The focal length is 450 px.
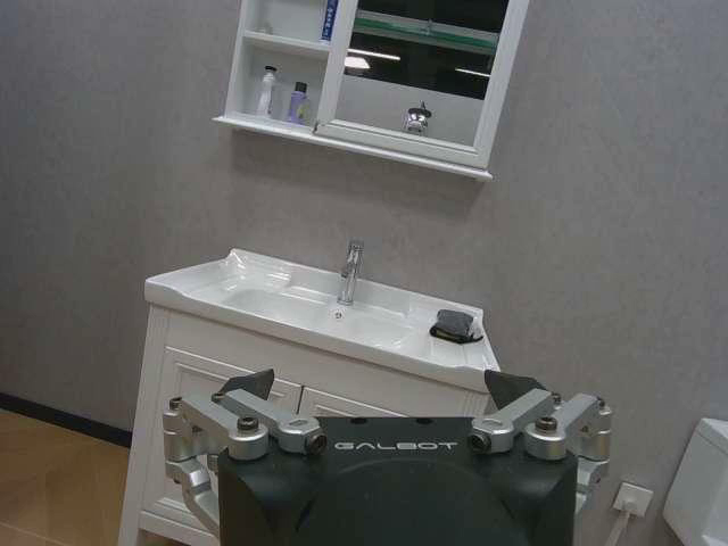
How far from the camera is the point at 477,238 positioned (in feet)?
4.29

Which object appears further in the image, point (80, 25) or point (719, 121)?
point (80, 25)

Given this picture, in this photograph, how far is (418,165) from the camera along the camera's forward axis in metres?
1.20

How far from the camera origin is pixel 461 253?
132.3 cm

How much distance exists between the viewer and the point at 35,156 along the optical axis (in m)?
1.50

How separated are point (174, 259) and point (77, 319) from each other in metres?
0.45

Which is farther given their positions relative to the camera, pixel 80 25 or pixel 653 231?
pixel 80 25

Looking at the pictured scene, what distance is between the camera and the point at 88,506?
1.39 m

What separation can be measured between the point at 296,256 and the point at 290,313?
0.21m

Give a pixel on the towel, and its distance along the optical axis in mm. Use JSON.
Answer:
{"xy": [456, 325], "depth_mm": 1189}

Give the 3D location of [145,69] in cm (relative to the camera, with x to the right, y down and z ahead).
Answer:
(-67.5, -65.4, 139.5)

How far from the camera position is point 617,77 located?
3.887 ft

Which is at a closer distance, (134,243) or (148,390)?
(148,390)

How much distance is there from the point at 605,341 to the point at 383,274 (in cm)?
68.3

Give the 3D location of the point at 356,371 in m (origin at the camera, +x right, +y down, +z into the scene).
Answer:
(-0.003, 0.201, 0.933)

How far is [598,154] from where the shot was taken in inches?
48.09

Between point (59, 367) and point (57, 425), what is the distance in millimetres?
262

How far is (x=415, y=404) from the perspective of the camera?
924 mm
